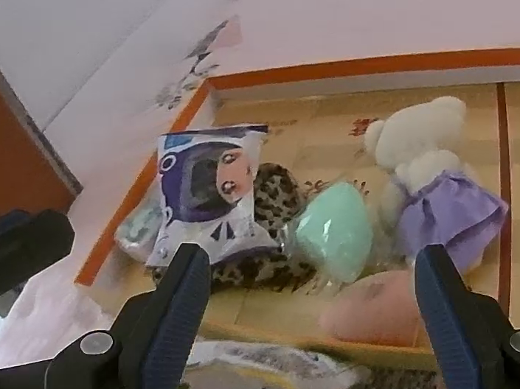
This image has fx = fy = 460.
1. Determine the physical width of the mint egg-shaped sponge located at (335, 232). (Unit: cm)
about 4.3 centimetres
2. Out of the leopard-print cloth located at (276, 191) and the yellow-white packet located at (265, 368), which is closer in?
the yellow-white packet
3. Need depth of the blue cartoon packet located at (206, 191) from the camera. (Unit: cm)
about 25.6 centimetres
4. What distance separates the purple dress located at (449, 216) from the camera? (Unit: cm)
about 21.8 centimetres
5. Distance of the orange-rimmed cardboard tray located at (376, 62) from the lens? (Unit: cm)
about 35.4 centimetres
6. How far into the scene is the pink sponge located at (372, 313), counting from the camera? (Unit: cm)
about 18.7 centimetres
